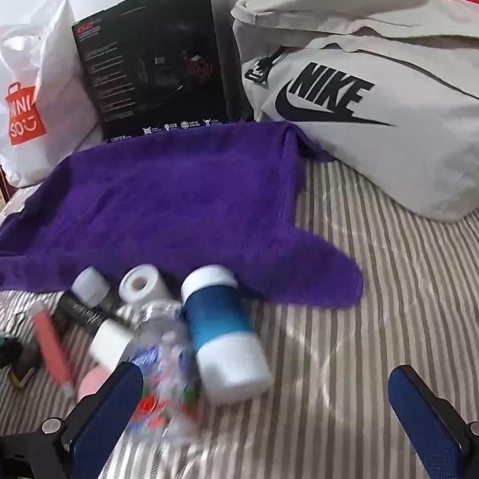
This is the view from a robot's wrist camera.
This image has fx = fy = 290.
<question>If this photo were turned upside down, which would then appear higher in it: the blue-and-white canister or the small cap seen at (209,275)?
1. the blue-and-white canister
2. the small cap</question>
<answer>1</answer>
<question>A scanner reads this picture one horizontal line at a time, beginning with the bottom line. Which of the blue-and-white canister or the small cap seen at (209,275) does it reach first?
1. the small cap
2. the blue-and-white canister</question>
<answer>2</answer>
